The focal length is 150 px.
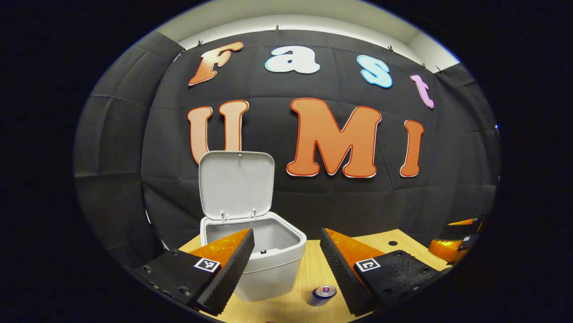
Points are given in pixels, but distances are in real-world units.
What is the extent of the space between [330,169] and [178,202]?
2.541ft

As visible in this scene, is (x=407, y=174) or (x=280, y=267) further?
(x=407, y=174)

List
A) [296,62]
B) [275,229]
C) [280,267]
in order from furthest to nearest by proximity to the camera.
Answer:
[296,62] > [275,229] > [280,267]

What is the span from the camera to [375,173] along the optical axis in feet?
1.744

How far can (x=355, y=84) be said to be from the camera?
18.86 inches

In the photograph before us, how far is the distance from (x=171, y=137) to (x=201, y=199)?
489 millimetres

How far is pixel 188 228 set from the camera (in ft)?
2.012

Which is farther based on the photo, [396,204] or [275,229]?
[396,204]

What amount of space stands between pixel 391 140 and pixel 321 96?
0.381 m

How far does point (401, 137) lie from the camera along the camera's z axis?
506 millimetres

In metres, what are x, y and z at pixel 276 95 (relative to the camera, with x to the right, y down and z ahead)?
(-0.041, -0.306, 0.503)

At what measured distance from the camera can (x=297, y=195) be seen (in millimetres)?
558

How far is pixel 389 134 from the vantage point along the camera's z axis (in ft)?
1.664

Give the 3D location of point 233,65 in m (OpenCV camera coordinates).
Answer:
(-0.254, -0.535, 0.489)

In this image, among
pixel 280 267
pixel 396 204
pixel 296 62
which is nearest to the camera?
pixel 280 267

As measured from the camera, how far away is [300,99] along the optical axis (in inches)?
19.68

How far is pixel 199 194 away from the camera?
585mm

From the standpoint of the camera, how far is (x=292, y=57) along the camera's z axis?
1.550ft

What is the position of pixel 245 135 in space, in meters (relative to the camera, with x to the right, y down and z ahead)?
(-0.157, -0.128, 0.527)

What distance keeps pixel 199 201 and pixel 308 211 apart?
1.719 ft

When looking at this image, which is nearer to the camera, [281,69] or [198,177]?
[281,69]

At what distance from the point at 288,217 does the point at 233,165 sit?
36.8cm

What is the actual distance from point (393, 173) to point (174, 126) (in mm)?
1093
